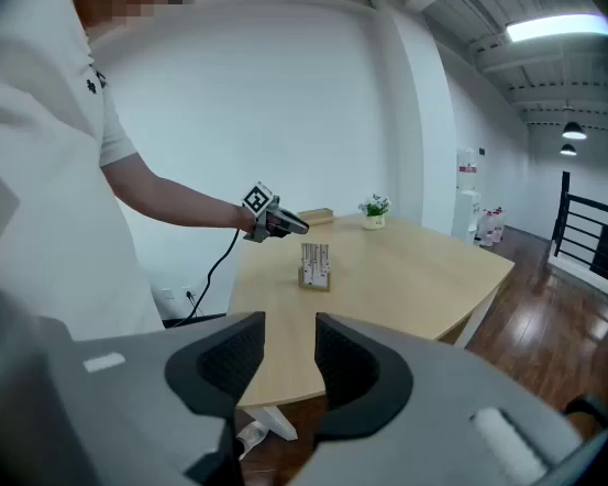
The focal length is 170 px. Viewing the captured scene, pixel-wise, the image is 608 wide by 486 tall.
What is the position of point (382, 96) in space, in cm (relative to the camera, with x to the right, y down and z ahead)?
(63.5, -112.6, 96.7)

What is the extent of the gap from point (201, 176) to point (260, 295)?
0.885 meters

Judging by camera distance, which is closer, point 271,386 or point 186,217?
point 271,386

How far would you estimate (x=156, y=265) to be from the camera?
3.279ft

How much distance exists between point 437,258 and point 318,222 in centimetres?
68.3

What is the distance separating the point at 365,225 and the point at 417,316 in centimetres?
62.3

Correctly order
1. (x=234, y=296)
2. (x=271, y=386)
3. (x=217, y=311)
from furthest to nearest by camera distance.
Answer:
(x=217, y=311)
(x=234, y=296)
(x=271, y=386)

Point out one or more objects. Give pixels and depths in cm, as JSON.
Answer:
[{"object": "stand", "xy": [316, 267], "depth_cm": 48.9}]

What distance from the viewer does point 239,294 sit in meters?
0.493

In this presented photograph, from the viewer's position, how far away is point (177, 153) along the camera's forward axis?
2.628ft

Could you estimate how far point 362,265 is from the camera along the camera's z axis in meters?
0.589

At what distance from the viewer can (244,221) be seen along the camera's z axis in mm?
435

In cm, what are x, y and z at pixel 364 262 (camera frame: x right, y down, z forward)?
(22.6, 7.3, 60.9)

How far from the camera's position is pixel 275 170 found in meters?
1.005

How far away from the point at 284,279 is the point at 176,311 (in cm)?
130.9

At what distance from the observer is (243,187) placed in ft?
3.249

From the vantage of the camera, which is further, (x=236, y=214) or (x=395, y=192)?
(x=395, y=192)

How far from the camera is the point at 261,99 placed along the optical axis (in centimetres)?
81.7
